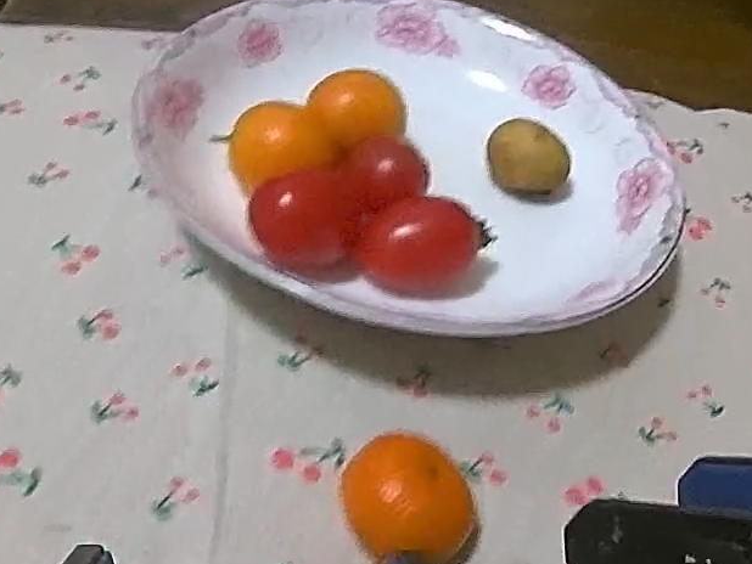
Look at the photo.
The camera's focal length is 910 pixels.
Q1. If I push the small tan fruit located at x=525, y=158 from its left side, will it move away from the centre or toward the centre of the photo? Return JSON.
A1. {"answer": "away from the centre"}

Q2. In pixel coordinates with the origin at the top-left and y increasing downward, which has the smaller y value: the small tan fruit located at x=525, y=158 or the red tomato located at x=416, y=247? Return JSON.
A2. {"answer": "the small tan fruit"}

